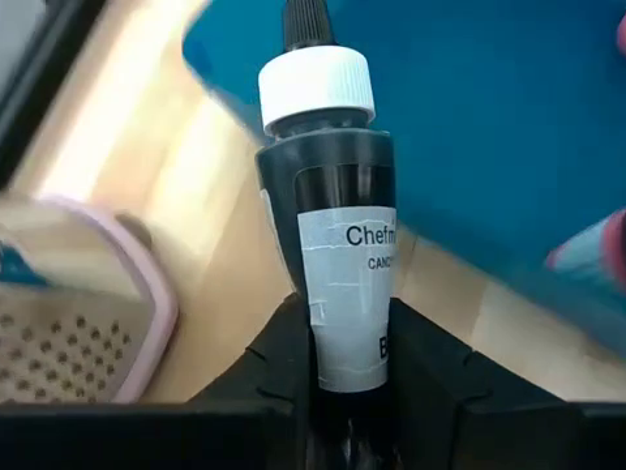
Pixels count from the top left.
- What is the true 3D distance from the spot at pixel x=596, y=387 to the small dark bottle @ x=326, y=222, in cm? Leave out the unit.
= 16.5
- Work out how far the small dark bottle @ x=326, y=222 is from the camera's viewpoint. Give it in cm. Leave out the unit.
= 8.7
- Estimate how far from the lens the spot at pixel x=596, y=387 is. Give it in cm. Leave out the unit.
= 17.9
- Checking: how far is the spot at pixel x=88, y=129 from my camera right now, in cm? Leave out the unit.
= 25.7
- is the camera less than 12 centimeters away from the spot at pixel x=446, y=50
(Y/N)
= N
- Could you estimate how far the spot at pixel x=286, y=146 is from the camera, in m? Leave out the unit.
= 0.089
